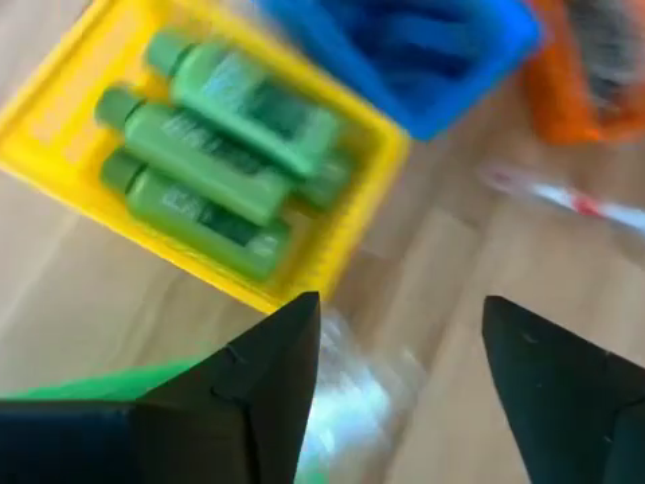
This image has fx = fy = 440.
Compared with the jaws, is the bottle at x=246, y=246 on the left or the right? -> Left
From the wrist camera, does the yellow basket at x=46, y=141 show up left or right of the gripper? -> Left
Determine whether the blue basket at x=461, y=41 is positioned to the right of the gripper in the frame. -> Yes
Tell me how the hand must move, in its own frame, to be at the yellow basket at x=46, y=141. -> Left: 136 millimetres, then up: 36 millimetres, then forward: 77 millimetres
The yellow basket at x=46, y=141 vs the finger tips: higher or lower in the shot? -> Higher
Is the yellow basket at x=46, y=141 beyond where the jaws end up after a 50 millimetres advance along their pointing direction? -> Yes
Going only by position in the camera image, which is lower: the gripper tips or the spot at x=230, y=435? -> The spot at x=230, y=435
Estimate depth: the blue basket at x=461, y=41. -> 251 millimetres
